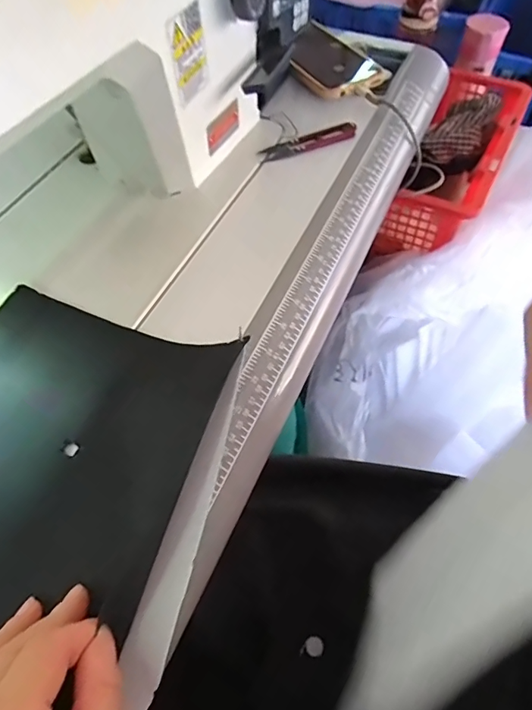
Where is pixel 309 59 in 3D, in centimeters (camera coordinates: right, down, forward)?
(4.8, -32.2, 52.3)

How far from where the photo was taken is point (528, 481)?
0.606 ft

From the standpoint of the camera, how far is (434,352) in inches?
27.15

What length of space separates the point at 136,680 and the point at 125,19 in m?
0.367

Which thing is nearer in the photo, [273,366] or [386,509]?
[273,366]

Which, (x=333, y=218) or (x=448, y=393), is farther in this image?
(x=448, y=393)

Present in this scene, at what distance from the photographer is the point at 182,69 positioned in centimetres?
36.1

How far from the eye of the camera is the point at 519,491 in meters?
0.187

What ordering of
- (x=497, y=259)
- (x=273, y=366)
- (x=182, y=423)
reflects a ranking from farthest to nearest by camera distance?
1. (x=497, y=259)
2. (x=273, y=366)
3. (x=182, y=423)

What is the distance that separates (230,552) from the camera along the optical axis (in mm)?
430

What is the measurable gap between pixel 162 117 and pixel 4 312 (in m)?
0.191

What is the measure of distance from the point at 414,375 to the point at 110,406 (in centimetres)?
48.0

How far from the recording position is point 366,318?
25.20 inches

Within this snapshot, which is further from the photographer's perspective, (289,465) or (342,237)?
(289,465)

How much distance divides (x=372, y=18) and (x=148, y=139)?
5.015 feet

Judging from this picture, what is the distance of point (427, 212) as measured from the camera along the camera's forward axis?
64.6 cm

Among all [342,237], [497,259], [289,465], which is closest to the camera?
[342,237]

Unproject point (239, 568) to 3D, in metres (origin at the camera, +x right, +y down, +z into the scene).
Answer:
(-0.024, 0.190, 0.427)

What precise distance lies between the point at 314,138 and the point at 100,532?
40.1 centimetres

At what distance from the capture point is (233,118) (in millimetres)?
454

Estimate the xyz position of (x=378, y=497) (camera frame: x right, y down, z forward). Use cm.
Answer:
(10.3, 13.0, 43.7)

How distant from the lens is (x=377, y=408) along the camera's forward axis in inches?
28.04
